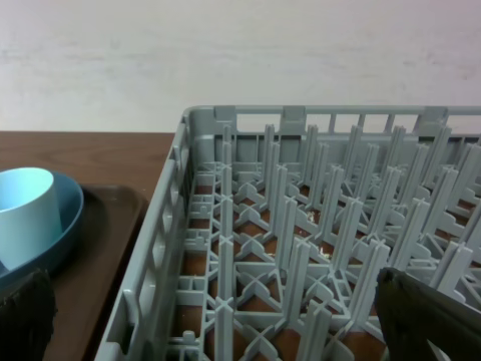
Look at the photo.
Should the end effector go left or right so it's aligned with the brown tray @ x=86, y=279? Left.
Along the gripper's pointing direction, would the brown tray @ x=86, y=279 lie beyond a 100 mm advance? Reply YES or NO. YES.
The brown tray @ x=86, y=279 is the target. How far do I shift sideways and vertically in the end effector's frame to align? Left by 120 mm / down by 151 mm.
